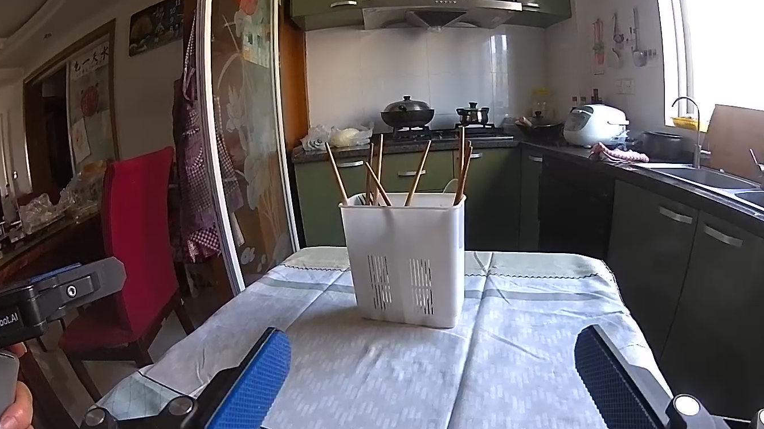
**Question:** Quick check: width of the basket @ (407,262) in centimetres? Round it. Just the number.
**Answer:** 14

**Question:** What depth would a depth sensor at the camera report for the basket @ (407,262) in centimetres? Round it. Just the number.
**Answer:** 40

